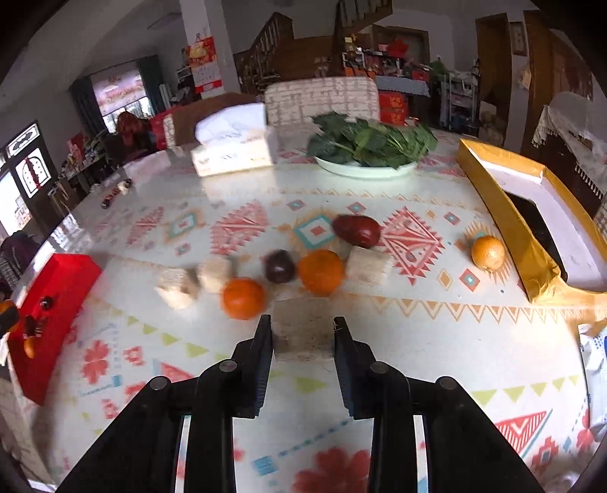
Could you work out how the pale block at (302, 322) must move to reach the dark round fruit at (281, 269), in terms of the camera's left/right, up/down and forward/back? -> 1.6 cm left, then 2.3 cm up, then 7.2 cm forward
Is the pale block at (302, 322) too wide for a parallel gripper with a 1.4 cm stroke? (yes/no) -> yes
